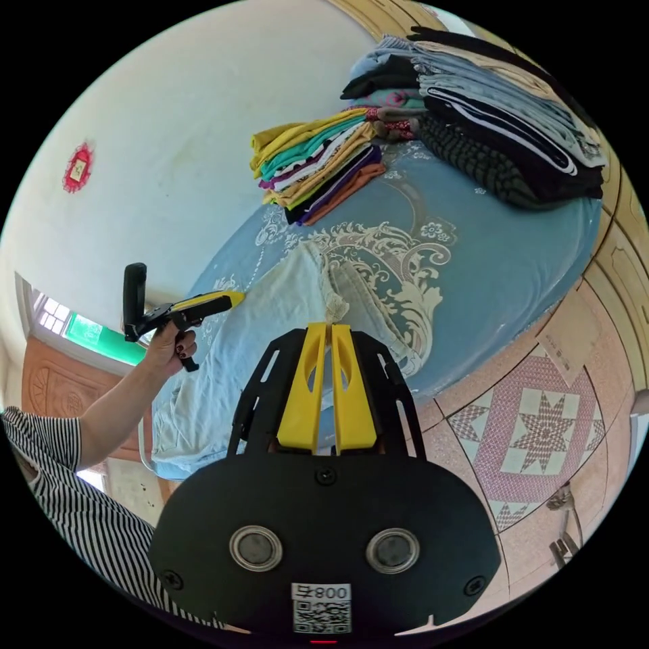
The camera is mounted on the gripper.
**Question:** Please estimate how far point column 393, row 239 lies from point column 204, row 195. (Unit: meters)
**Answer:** Roughly 0.946 meters.

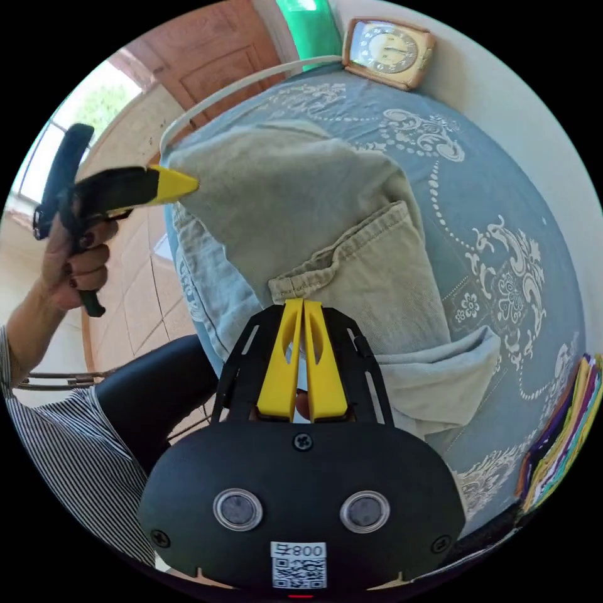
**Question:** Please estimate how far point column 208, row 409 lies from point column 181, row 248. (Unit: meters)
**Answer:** Roughly 0.961 meters.

